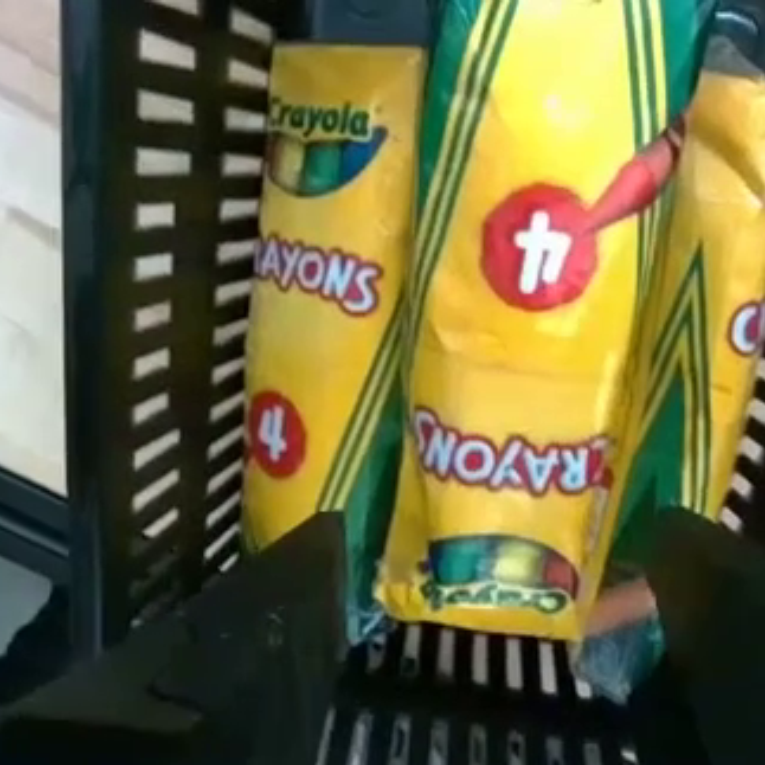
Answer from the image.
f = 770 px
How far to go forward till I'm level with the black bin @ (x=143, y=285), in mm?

about 18mm

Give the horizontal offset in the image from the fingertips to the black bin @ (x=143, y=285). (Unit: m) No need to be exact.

left 0.05m

